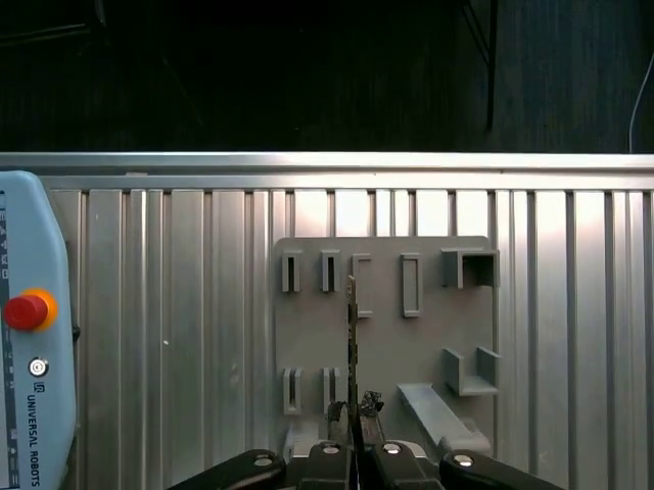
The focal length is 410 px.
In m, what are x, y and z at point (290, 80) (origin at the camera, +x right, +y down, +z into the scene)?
(-0.104, -0.510, 1.208)

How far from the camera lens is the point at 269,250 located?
1.276 feet

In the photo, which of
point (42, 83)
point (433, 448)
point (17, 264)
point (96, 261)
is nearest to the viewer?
point (433, 448)

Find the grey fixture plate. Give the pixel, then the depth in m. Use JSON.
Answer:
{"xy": [383, 338], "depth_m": 0.383}

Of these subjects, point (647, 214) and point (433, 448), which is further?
point (647, 214)

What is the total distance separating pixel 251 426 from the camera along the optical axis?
38.6 centimetres

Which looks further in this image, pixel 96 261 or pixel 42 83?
pixel 42 83

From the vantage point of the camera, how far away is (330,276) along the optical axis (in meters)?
0.373

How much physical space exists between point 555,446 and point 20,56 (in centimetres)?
159.5

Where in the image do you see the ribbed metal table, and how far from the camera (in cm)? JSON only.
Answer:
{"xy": [184, 307], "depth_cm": 38.6}

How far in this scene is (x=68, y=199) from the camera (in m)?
0.384

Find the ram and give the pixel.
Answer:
[351, 327]

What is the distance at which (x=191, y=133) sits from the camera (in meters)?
1.202

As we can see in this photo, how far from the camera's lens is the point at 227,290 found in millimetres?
387

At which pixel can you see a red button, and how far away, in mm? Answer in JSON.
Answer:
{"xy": [25, 311], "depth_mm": 328}

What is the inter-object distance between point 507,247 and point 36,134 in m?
1.361

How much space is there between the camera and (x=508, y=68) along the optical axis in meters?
1.232

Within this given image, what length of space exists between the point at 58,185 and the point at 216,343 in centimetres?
21.3

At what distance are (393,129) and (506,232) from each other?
2.908 feet

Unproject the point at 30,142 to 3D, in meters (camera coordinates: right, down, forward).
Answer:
(-0.883, -0.323, 1.197)

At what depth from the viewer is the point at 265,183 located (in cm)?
39.0
